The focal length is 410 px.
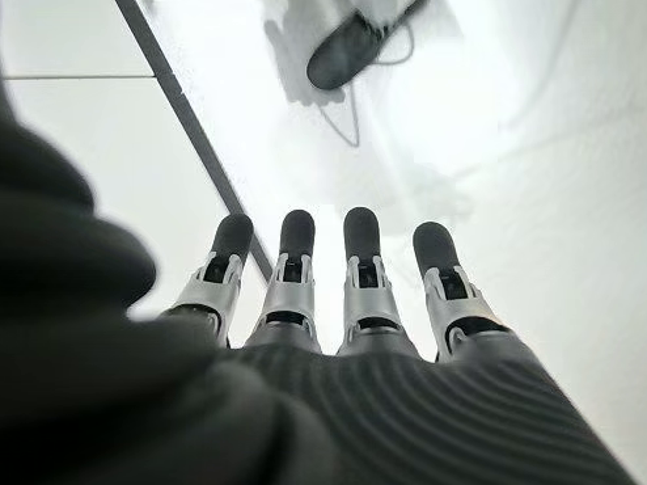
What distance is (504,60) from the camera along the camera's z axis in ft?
1.65

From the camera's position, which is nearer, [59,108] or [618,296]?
[59,108]

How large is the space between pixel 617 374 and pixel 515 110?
38.6 centimetres

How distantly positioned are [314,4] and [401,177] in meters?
0.26

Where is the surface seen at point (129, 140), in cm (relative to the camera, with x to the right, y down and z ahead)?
(-19.8, -10.4, 40.4)

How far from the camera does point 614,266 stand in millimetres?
573

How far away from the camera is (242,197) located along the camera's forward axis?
60.9 cm

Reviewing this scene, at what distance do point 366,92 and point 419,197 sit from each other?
16.2cm

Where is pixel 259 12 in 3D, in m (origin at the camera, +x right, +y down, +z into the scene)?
(-0.085, -0.309, 0.523)

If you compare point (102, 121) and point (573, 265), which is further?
point (573, 265)

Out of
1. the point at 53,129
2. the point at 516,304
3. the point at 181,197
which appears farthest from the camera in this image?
the point at 516,304

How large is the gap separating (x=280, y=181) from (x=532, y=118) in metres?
0.34

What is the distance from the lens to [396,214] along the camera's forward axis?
58.7 centimetres

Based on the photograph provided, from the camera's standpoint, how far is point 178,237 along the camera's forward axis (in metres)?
0.43

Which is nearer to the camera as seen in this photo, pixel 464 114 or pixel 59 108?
pixel 59 108

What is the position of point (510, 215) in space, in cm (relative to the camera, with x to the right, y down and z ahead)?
(24.8, -3.9, 56.8)

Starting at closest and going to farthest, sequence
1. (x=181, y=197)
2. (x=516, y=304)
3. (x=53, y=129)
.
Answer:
(x=53, y=129), (x=181, y=197), (x=516, y=304)

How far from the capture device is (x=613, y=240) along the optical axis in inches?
22.14

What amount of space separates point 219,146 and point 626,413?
2.234ft

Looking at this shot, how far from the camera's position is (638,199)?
54.2 cm

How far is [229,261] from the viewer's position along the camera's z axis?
122 mm

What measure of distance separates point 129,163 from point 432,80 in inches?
14.94

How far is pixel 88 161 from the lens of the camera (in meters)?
0.34
